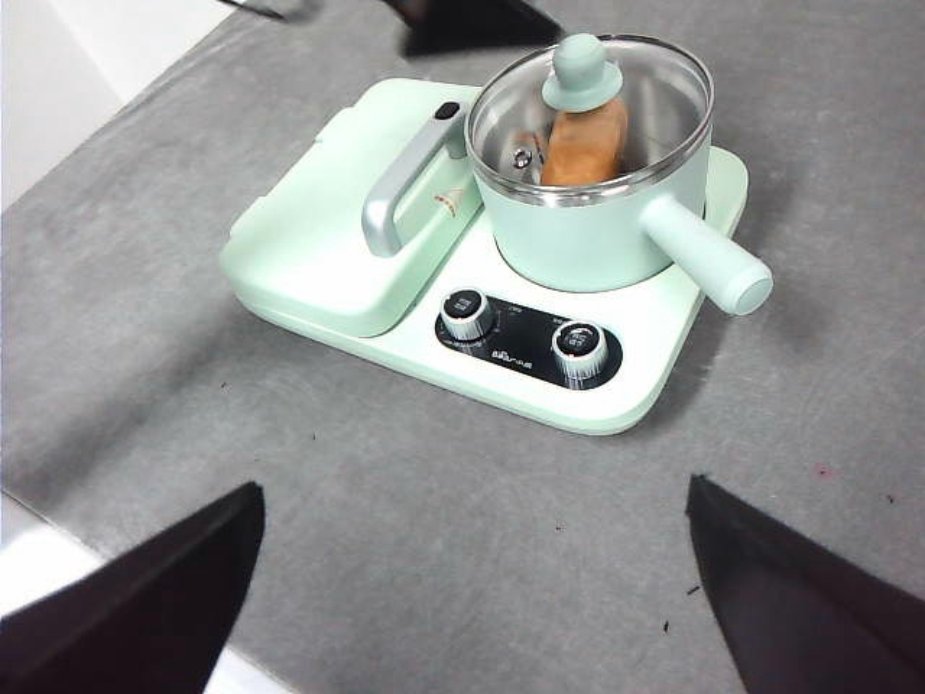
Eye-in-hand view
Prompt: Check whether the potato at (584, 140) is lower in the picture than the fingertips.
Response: No.

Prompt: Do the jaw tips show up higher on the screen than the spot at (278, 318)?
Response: No.

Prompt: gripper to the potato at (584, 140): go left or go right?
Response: Right.

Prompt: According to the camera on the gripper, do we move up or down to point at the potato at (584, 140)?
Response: Up.

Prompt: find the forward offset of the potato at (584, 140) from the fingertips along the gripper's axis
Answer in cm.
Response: 32 cm.

